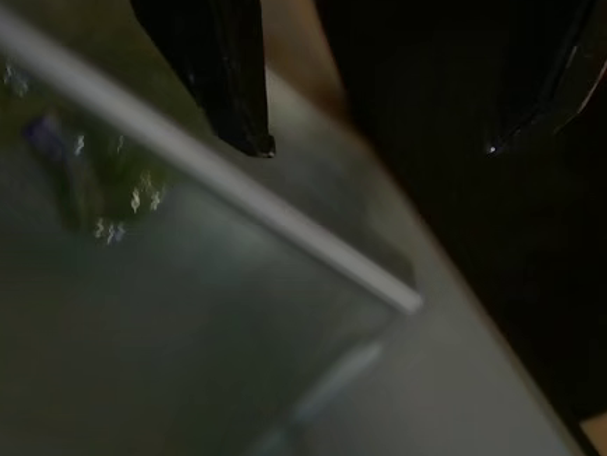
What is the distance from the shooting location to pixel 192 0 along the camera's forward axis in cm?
7.2

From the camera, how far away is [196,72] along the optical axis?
8.4 centimetres

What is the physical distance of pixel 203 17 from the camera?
7.4 centimetres

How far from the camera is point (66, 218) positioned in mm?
362

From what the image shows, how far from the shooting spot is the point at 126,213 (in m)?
0.364
